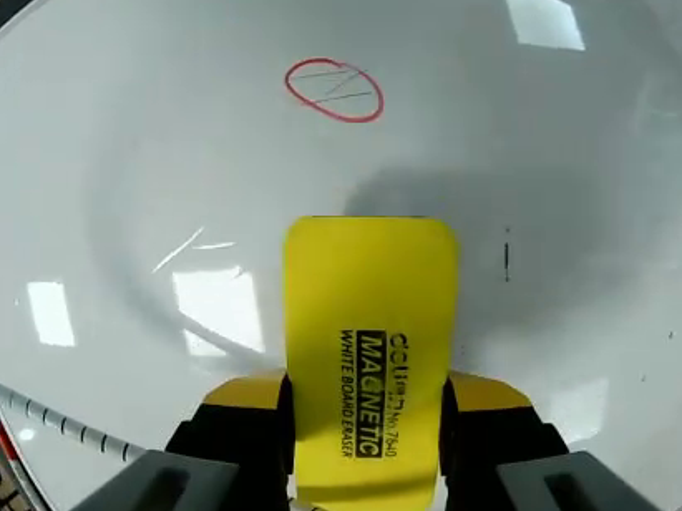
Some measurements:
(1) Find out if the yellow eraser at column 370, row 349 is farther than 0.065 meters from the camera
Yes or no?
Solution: yes
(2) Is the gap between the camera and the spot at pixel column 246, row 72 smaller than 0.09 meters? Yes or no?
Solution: no
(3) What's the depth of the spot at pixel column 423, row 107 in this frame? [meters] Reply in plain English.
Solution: Along the camera's viewing axis, the spot at pixel column 423, row 107 is 0.138 meters out.
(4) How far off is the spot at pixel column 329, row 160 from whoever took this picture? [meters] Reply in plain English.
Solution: Along the camera's viewing axis, the spot at pixel column 329, row 160 is 0.144 meters out.
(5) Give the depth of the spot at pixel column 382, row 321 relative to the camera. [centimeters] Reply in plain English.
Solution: From the lens, the spot at pixel column 382, row 321 is about 8.9 centimeters away.
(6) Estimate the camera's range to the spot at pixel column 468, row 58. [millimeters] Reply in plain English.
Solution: In camera coordinates, the spot at pixel column 468, row 58 has a depth of 133 millimeters.
